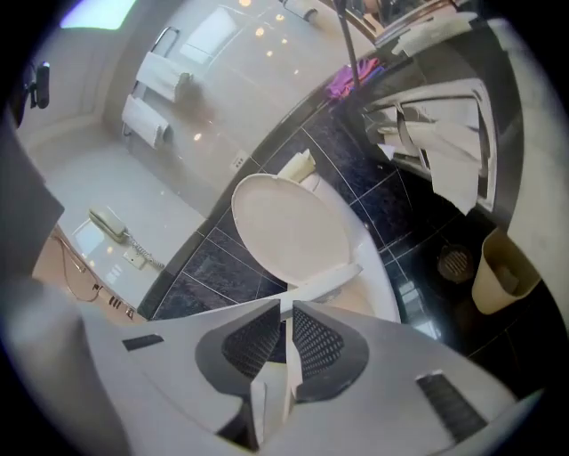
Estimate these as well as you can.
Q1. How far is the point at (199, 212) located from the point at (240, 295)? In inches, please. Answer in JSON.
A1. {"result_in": 20.9}

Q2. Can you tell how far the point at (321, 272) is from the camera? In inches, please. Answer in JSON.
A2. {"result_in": 19.3}

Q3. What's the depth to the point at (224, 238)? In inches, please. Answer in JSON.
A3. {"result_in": 30.6}

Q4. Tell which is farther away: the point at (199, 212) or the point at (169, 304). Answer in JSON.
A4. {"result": "point at (199, 212)"}

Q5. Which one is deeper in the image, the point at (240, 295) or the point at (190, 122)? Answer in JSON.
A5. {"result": "point at (240, 295)"}

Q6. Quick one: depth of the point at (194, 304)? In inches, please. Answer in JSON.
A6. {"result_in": 18.3}

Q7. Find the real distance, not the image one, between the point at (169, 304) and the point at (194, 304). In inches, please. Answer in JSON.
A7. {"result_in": 4.1}

